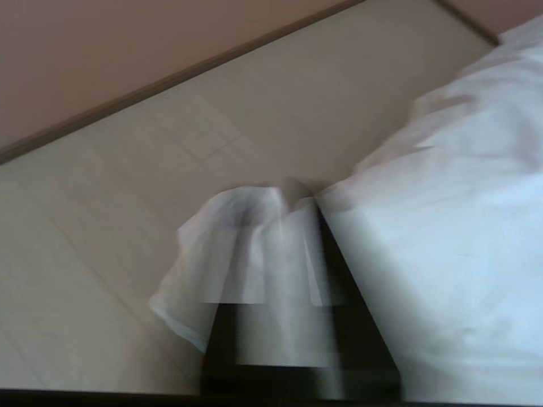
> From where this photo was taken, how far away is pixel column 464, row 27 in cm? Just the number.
178.7
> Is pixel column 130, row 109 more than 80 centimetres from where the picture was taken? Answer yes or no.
Yes.
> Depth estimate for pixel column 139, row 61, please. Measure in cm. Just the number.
94.9
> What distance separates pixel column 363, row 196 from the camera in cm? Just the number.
40.4
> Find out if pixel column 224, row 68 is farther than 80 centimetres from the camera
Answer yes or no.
Yes.
